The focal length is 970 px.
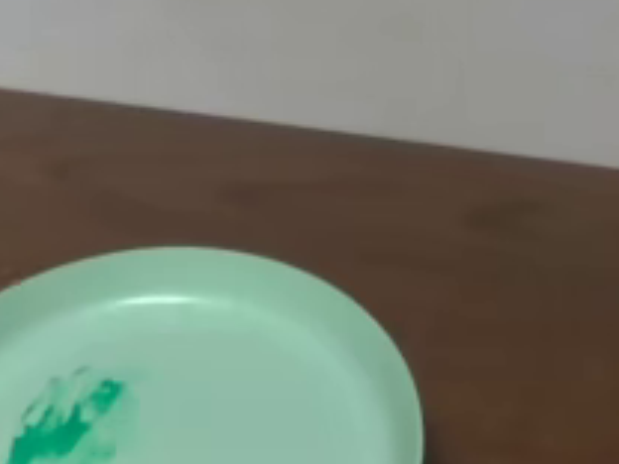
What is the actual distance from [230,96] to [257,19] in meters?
0.049

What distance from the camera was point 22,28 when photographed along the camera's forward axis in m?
0.583

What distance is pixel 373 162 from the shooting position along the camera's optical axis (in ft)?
1.743

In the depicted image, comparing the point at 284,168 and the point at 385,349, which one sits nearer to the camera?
the point at 385,349

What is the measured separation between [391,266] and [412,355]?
0.208 ft

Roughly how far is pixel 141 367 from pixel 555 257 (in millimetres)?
210

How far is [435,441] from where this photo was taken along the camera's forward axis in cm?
35.1

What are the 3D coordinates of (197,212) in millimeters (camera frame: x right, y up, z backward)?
(-56, 9, -473)

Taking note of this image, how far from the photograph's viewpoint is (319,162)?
52.7 centimetres

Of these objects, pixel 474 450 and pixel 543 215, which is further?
pixel 543 215

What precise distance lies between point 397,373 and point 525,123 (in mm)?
258

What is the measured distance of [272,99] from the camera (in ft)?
1.884

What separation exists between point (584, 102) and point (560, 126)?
0.058 ft

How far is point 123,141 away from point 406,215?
165mm

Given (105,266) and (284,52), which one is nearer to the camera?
(105,266)

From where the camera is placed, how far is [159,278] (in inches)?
14.81

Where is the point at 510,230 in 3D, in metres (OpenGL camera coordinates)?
(0.095, 0.000, -0.479)

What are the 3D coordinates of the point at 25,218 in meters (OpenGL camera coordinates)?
(-0.139, 0.006, -0.458)

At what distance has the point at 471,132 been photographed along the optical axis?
21.97 inches

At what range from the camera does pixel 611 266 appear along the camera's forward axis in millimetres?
458

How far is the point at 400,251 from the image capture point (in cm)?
45.6
